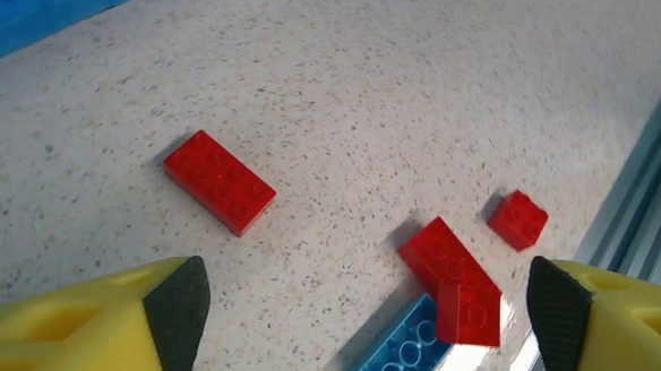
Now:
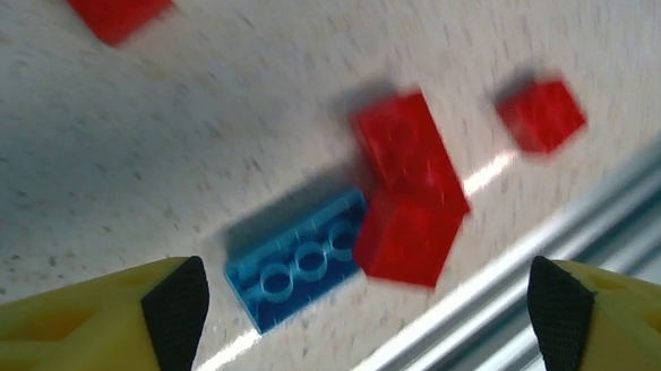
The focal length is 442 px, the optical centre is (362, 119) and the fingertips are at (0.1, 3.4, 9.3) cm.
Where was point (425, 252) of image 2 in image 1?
[485, 319]
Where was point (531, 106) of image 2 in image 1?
[510, 214]
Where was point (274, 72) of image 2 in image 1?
[342, 231]
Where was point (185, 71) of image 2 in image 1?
[286, 244]
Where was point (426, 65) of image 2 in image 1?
[434, 206]
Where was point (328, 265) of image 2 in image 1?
[422, 355]
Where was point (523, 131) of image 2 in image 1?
[511, 232]
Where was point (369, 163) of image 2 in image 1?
[420, 278]
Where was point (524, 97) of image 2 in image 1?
[503, 210]
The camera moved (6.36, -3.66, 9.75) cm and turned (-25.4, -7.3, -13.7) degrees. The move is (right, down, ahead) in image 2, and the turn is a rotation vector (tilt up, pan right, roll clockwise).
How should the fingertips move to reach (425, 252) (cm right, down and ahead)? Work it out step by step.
In image 1: (485, 319)
Lens distortion: small
Corrected for the turn = (485, 319) rotated by (25.4, 7.3, 13.7) degrees = (506, 143)
Disparity in y = 143 - 252 = -109 px
Pixels from centre = 143 - 119 = 24 px
Depth = (focal length * move down - pixels from centre * move ahead) / disparity = (442 * (-3.66) - 24 * 9.75) / (-109) = (-1617.72 - 234) / (-109) = -1851.72 / (-109) = 17.0 cm
Right of the camera = (x - centre x) * depth / focal length = (425 - 362) * 17.0 / 442 = 2.4 cm
Down from the camera = (y - centre y) * depth / focal length = (252 - 119) * 17.0 / 442 = 5.1 cm
From the fingertips = (right, down, depth) - fingertips = (2.4, 5.1, 17.0) - (0.1, 3.4, 9.3) = (2.3, 1.7, 7.7) cm
If I closed now, would that point be between the fingertips? no
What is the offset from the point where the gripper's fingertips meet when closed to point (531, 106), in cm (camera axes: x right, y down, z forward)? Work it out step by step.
In image 1: (510, 214)
Lens distortion: small
Corrected for the turn = (510, 214) rotated by (25.4, 7.3, 13.7) degrees = (569, 57)
Disparity in y = 57 - 106 = -49 px
Pixels from centre = 57 - 119 = -62 px
Depth = (focal length * move down - pixels from centre * move ahead) / disparity = (442 * (-3.66) - (-62) * 9.75) / (-49) = (-1617.72 - (-604.5)) / (-49) = -1013.22 / (-49) = 20.7 cm
Right of the camera = (x - centre x) * depth / focal length = (531 - 362) * 20.7 / 442 = 7.9 cm
Down from the camera = (y - centre y) * depth / focal length = (106 - 119) * 20.7 / 442 = -0.6 cm
From the fingertips = (right, down, depth) - fingertips = (7.9, -0.6, 20.7) - (0.1, 3.4, 9.3) = (7.8, -4.0, 11.4) cm
If I closed now, would that point be between the fingertips? no
